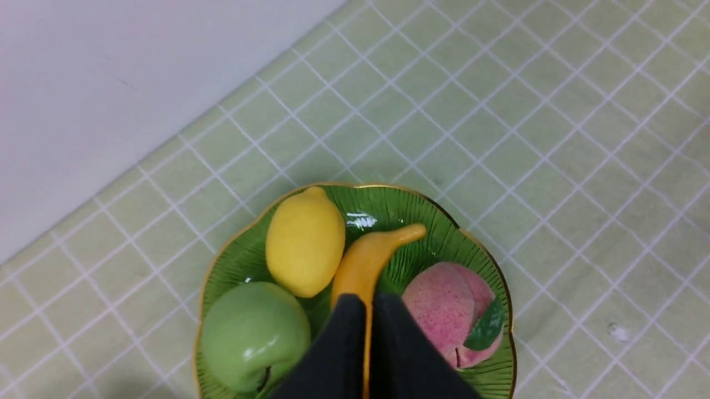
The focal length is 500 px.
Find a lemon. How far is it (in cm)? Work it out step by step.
Location: (304, 240)
Edge pixels: (289, 290), (323, 189)
Size in pixels = sqrt((323 - 289)^2 + (290 - 189)^2) = 107 px
Actual size: about 8.3 cm
Distance = focal length * actual size / size in pixels = 500 * 8.3 / 107 = 38.8 cm
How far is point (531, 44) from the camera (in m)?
0.523
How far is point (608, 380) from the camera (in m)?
0.404
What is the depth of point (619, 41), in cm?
52.4
